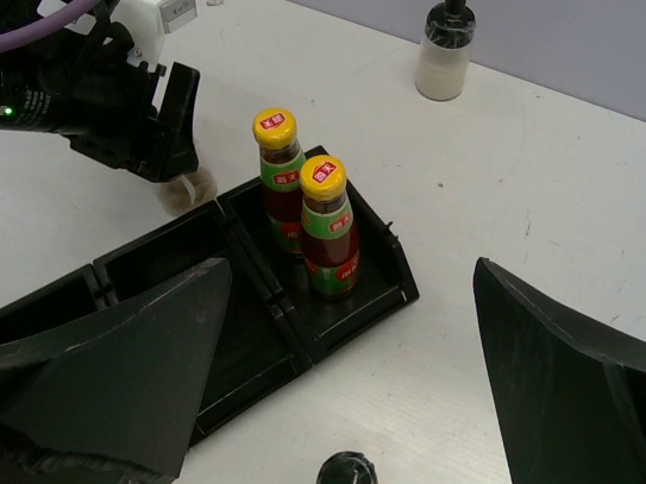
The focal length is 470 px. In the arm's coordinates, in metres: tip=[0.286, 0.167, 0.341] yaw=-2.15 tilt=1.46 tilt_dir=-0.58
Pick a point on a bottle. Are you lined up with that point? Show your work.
Bottle: at (328, 228)
Going straight down, the gripper lands at: (360, 428)
Error right in the image ~ -0.026 m
Error up in the image ~ 0.123 m
Image right, in the arm's axes = (cos(yaw), sin(yaw)) = (cos(-2.15), sin(-2.15)) = (-0.547, -0.837)
Image up, in the arm's axes = (-sin(yaw), cos(yaw)) = (0.837, -0.547)
Move = error right * image right + error up * image up = -0.026 * (-0.547, -0.837) + 0.123 * (0.837, -0.547) = (0.117, -0.046) m
New position = tip + move = (0.286, 0.167) + (0.117, -0.046) = (0.403, 0.121) m
Length of the move = sqrt(0.117**2 + (-0.046)**2) = 0.126 m
Lined up (within 0.02 m)? 0.126 >= 0.02, so no
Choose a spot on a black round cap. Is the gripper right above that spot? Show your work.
Black round cap: at (347, 472)
Going straight down, the gripper lands at: (360, 428)
Error right in the image ~ -0.007 m
Error up in the image ~ -0.043 m
Image right, in the arm's axes = (cos(yaw), sin(yaw)) = (cos(-2.15), sin(-2.15)) = (-0.547, -0.837)
Image up, in the arm's axes = (-sin(yaw), cos(yaw)) = (0.837, -0.547)
Move = error right * image right + error up * image up = -0.007 * (-0.547, -0.837) + (-0.043) * (0.837, -0.547) = (-0.032, 0.029) m
New position = tip + move = (0.286, 0.167) + (-0.032, 0.029) = (0.254, 0.196) m
Length of the move = sqrt((-0.032)**2 + 0.029**2) = 0.043 m
Lined up (within 0.02 m)? 0.043 >= 0.02, so no
